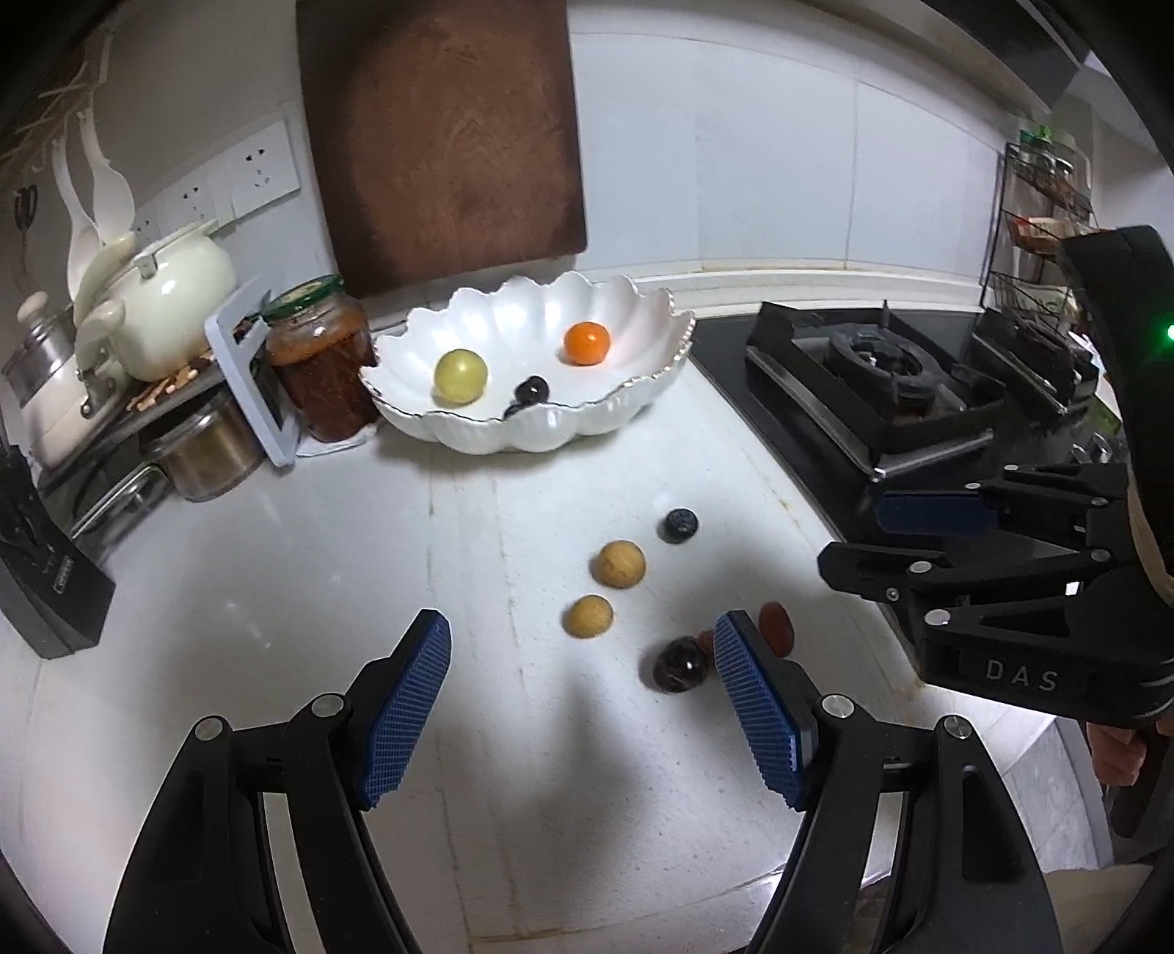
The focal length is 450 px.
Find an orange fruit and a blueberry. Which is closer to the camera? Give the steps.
Orange fruit: pixel (588, 344), depth ≈ 39.7 cm
Blueberry: pixel (677, 525), depth ≈ 26.4 cm
Comparison: 26.4 < 39.7
Answer: blueberry
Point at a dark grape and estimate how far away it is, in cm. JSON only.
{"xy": [531, 391], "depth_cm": 35.6}
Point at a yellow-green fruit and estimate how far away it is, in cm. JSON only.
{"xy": [459, 376], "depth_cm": 35.2}
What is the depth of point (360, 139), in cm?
28.9
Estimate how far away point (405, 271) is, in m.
0.400
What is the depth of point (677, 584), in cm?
25.0
